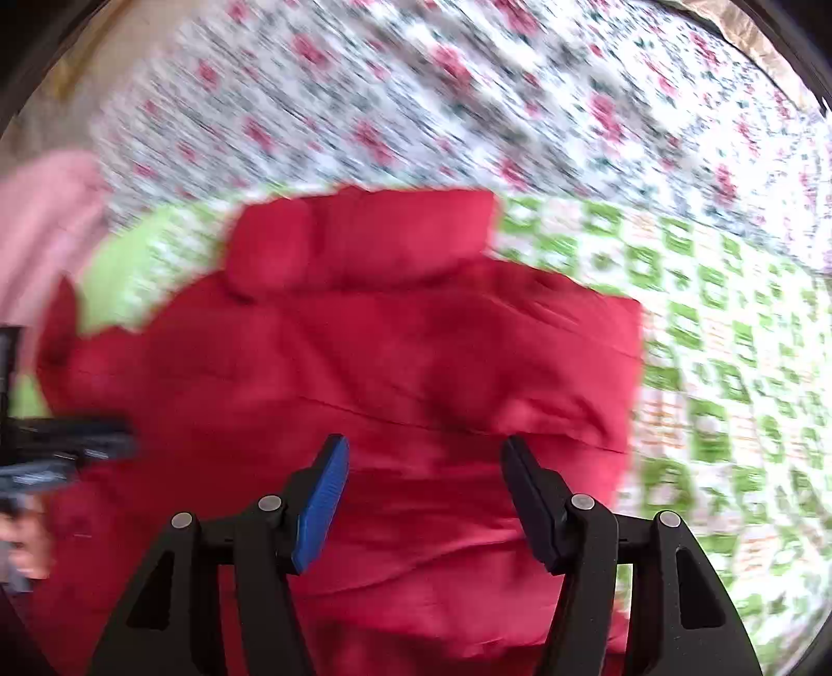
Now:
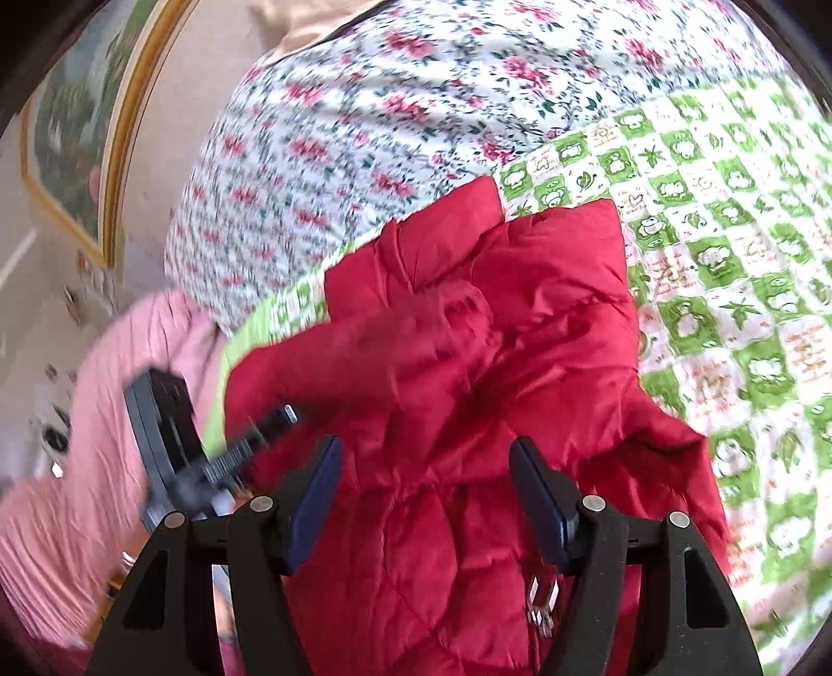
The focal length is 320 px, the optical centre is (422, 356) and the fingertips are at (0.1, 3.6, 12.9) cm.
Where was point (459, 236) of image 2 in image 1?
[431, 249]
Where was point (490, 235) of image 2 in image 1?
[470, 268]
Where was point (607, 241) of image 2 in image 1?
[627, 360]
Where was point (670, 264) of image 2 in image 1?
[665, 413]
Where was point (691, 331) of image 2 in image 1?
[665, 501]
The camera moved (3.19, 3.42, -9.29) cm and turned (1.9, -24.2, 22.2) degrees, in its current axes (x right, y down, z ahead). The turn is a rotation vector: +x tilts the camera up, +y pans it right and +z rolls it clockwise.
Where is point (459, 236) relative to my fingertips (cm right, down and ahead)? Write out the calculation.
Match in image 1: (431, 249)
Lens distortion: small
With the camera's turn undone = (431, 249) rotated by (-1.9, 24.2, -22.2) degrees = (527, 230)
Disparity in x = 527 - 459 = 68 px
Pixels from centre = 527 - 422 = 105 px
Depth = (focal length · move right - pixels from centre · move ahead) / disparity = (320 · 3.19 - 105 · (-9.29)) / 68 = (1020.8 - (-975.45)) / 68 = 1996.25 / 68 = 29.4 cm
Right of the camera ≈ 3.7 cm
Down from the camera ≈ -11.7 cm
From the fingertips = (right, down, depth) - fingertips = (3.7, -11.7, 29.4) - (0.1, 3.6, 12.9) = (3.6, -15.3, 16.5) cm
Between the fingers? no
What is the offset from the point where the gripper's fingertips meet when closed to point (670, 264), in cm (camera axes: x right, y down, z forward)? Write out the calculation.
Match in image 1: (665, 413)
Lens distortion: too large to triangulate
Estimated depth ≈ 17.4 cm
Right of the camera ≈ 18.2 cm
Down from the camera ≈ -6.7 cm
From the fingertips = (right, down, depth) - fingertips = (18.2, -6.7, 17.4) - (0.1, 3.6, 12.9) = (18.1, -10.3, 4.5) cm
Between the fingers? no
